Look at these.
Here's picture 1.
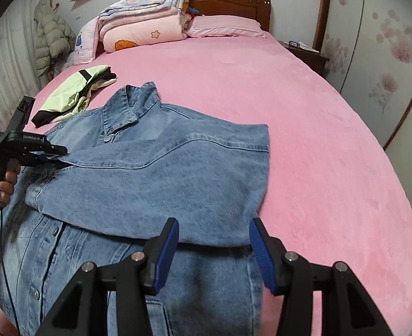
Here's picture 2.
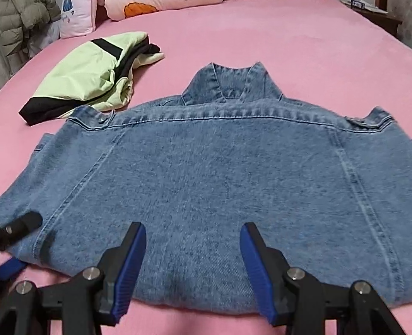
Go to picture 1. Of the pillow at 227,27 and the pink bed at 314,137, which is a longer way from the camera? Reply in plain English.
The pillow, I'd say.
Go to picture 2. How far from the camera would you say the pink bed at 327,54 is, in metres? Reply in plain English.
0.457 metres or so.
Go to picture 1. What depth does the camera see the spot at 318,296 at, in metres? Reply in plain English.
I'd say 0.123 metres.
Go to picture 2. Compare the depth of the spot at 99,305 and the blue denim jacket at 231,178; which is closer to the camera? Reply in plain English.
The spot at 99,305, I think.
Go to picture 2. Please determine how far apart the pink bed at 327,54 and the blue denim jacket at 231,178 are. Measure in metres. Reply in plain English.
About 0.443 metres, straight-line.
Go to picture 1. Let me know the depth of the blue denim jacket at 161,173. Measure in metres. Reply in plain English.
Maybe 0.230 metres.
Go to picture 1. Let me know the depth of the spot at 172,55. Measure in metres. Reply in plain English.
I'd say 0.705 metres.
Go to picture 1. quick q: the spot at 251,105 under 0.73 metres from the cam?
yes
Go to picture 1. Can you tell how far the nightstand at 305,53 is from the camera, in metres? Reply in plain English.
Looks like 1.110 metres.
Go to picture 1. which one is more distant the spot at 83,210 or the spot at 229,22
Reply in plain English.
The spot at 229,22 is further.
